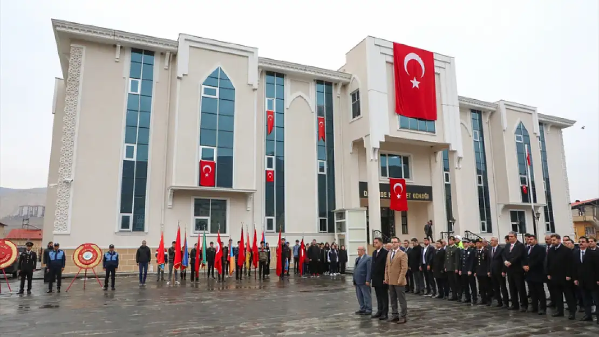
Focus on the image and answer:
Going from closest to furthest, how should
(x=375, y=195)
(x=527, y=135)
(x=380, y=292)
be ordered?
1. (x=380, y=292)
2. (x=375, y=195)
3. (x=527, y=135)

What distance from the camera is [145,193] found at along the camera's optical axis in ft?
74.2

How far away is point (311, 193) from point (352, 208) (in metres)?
2.91

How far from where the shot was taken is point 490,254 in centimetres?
1098

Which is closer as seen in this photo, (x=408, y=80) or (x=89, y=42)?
(x=89, y=42)

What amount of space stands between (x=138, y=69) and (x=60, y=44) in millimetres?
4217

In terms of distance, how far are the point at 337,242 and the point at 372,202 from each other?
3307 mm

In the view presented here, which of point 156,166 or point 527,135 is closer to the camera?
point 156,166

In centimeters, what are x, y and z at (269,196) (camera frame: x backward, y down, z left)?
(-2527, 169, 181)

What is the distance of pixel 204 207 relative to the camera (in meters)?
23.5

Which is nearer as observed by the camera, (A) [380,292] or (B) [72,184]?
(A) [380,292]

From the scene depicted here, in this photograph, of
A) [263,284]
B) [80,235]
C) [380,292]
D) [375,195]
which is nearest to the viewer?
[380,292]

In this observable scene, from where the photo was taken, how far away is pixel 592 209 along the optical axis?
49969 millimetres

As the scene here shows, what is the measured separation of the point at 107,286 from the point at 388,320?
10.4m

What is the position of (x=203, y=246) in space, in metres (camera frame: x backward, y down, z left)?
(-18.27, 3.39, 4.17)

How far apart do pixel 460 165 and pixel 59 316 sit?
2532 cm

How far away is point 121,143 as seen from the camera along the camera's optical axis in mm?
22609

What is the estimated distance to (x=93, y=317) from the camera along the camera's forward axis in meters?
9.13

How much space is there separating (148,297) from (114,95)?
46.6ft

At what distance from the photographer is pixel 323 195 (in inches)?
1053

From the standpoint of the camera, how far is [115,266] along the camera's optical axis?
14.7 m

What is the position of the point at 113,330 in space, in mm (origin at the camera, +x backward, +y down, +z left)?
(-7809, 3016, 3464)

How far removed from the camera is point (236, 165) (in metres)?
23.7
